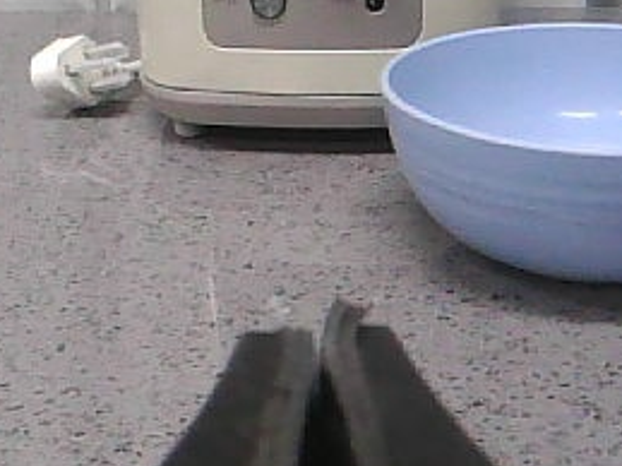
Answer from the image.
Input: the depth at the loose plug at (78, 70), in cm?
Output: 49.4 cm
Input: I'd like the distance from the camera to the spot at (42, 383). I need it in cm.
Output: 31.1 cm
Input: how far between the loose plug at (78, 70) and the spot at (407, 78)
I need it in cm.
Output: 17.0 cm
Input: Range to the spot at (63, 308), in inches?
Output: 13.7 in
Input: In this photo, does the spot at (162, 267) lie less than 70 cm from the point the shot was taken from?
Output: Yes
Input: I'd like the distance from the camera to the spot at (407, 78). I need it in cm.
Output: 38.5 cm
